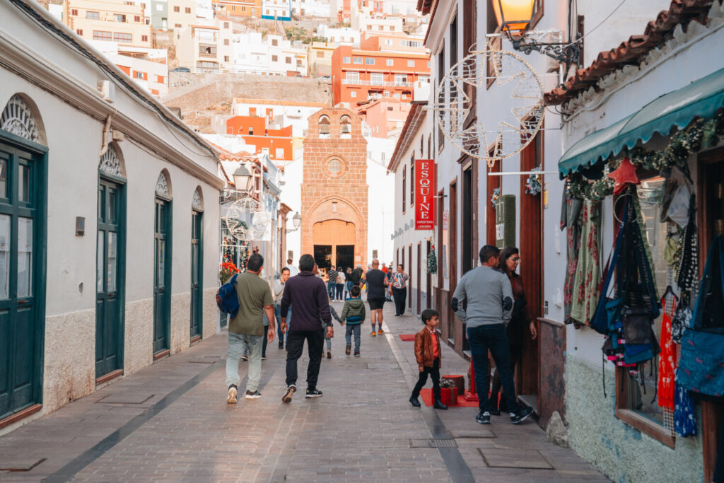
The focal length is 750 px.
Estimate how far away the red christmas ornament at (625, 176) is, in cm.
509.4
